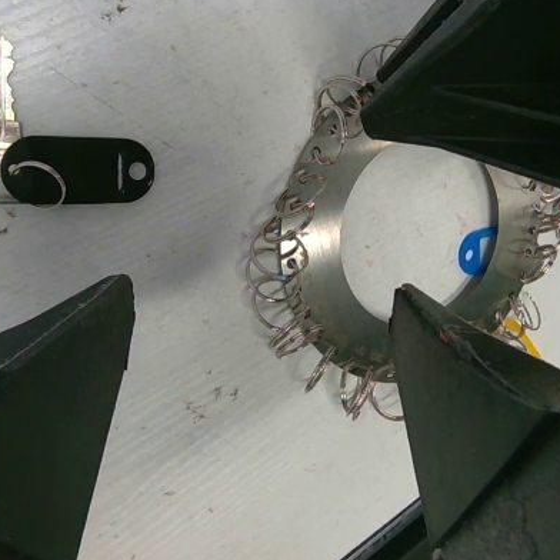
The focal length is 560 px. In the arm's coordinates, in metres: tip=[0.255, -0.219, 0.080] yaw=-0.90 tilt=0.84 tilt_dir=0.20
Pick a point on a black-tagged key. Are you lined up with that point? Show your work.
Black-tagged key: pixel (99, 170)
Spot straight below the gripper: (188, 248)
Error right in the image ≈ -0.030 m
Error up in the image ≈ 0.029 m
Image right, in the arm's axes = (cos(yaw), sin(yaw)) = (cos(-0.90), sin(-0.90)) = (0.622, -0.783)
Image up, in the arm's axes = (-sin(yaw), cos(yaw)) = (0.783, 0.622)
Move = error right × image right + error up × image up = -0.030 × (0.622, -0.783) + 0.029 × (0.783, 0.622) = (0.004, 0.042) m
New position = tip + move = (0.255, -0.219) + (0.004, 0.042) = (0.259, -0.177) m
Length of the move = √(0.004² + 0.042²) = 0.042 m
Lined up (within 0.02 m)? 0.042 ≥ 0.02, so no
